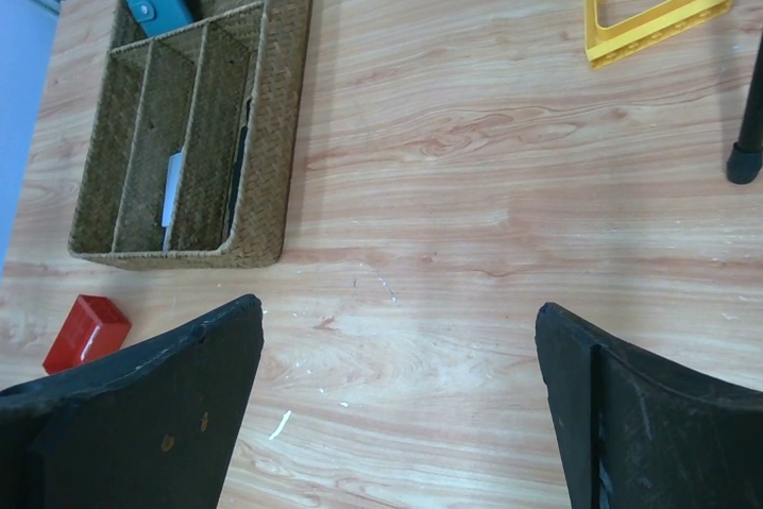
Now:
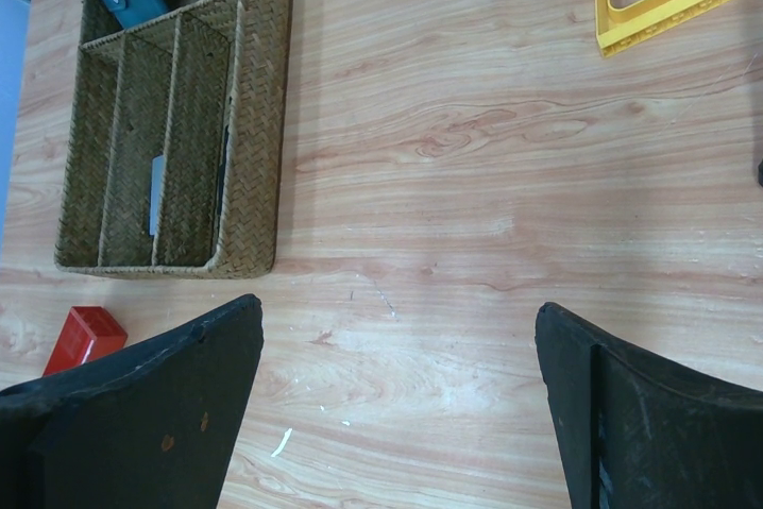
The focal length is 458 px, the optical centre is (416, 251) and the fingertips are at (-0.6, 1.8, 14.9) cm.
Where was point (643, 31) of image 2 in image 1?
[626, 47]
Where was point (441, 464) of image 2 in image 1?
[434, 441]
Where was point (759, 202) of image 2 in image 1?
[727, 195]
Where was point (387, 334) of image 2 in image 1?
[387, 318]
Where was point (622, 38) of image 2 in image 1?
[607, 52]
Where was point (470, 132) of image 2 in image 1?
[471, 134]
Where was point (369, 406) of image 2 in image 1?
[367, 387]
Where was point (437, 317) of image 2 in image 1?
[435, 301]
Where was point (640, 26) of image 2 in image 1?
[623, 42]
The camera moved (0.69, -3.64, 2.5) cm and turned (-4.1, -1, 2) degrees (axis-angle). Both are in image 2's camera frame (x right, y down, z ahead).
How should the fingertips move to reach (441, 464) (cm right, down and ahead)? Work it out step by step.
Match in image 1: (434, 441)
Lens distortion: small
Without the rotation = (434, 441) rotated by (4.1, 1, -2) degrees = (447, 403)
Disparity in y = 403 − 464 = -61 px
Pixels from centre = 403 − 251 = 152 px
Depth = (focal length × move down − pixels from centre × move ahead) ÷ disparity = (458 × (-3.64) − 152 × 2.5) ÷ (-61) = (-1667.12 − 380) ÷ (-61) = -2047.12 ÷ (-61) = 33.6 cm
Right of the camera = (x − centre x) × depth ÷ focal length = (441 − 416) × 33.6 ÷ 458 = 1.8 cm
Down from the camera = (y − centre y) × depth ÷ focal length = (464 − 251) × 33.6 ÷ 458 = 15.6 cm
From the fingertips = (right, down, depth) − fingertips = (1.8, 15.6, 33.6) − (-0.6, 1.8, 14.9) = (2.4, 13.8, 18.7) cm
Between the fingers? no
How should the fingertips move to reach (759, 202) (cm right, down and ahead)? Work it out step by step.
Match in image 1: (727, 195)
Lens distortion: small
Without the rotation = (727, 195) rotated by (4.1, 1, -2) degrees = (740, 149)
Disparity in y = 149 − 202 = -53 px
Pixels from centre = 149 − 251 = -102 px
Depth = (focal length × move down − pixels from centre × move ahead) ÷ disparity = (458 × (-3.64) − (-102) × 2.5) ÷ (-53) = (-1667.12 − (-255)) ÷ (-53) = -1412.12 ÷ (-53) = 26.6 cm
Right of the camera ≈ 20.2 cm
Down from the camera ≈ -2.9 cm
From the fingertips = (right, down, depth) − fingertips = (20.2, -2.9, 26.6) − (-0.6, 1.8, 14.9) = (20.8, -4.7, 11.7) cm
Between the fingers? no
